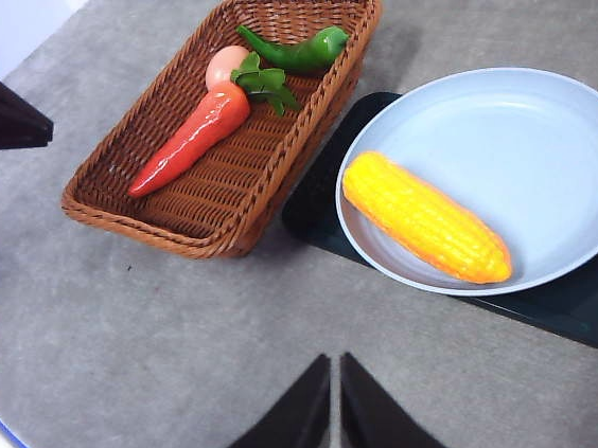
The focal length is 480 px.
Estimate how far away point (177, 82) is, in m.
0.470
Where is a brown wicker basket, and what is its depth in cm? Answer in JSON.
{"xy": [214, 211], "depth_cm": 41.3}
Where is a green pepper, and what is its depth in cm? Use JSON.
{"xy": [316, 53], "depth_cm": 41.5}
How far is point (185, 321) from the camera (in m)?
0.376
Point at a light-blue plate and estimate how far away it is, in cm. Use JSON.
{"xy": [528, 147], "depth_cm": 35.4}
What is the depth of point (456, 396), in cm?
28.5
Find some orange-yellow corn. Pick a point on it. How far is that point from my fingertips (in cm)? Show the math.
Where the fingertips would meet: at (336, 367), depth ~ 12.3 cm
Orange-yellow corn: at (441, 232), depth ~ 29.5 cm
Forward = object depth - fingertip depth = 29.5 - 12.3 = 17.2 cm
Right of the fingertips ~ 6.6 cm
Down from the fingertips ~ -4.2 cm
Straight-line distance = sqrt(forward**2 + right**2 + down**2) = sqrt(17.2**2 + 6.6**2 + (-4.2)**2) = 18.9 cm
